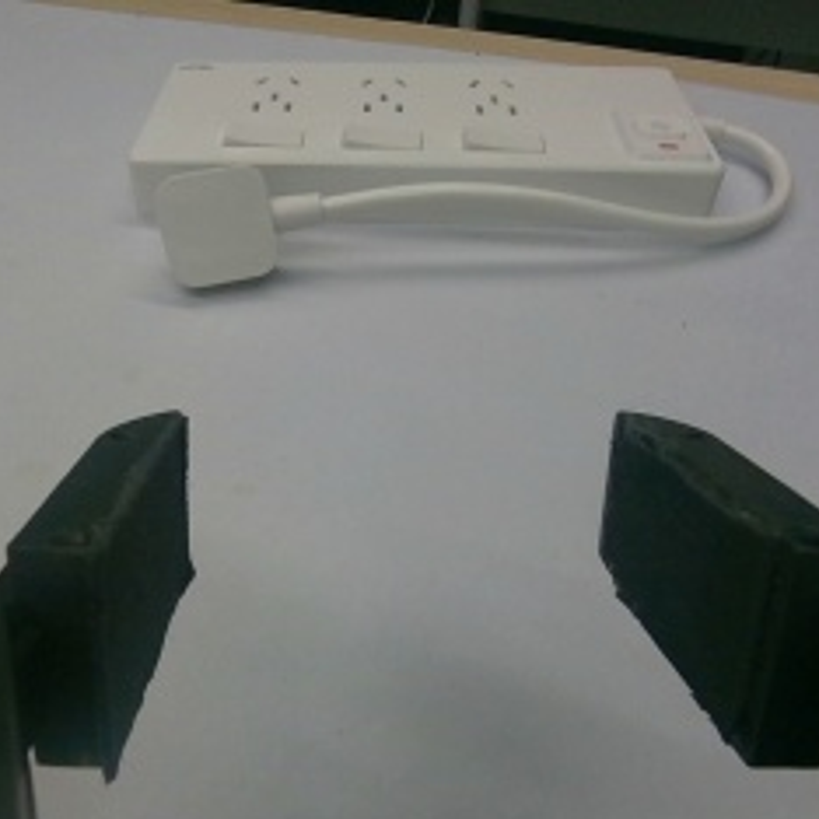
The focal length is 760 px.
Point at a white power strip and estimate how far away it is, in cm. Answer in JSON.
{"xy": [526, 145], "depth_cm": 27.5}
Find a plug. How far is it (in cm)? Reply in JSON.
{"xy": [211, 201], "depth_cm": 24.4}
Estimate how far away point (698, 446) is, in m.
0.089
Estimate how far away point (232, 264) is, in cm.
25.0
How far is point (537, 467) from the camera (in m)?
0.205
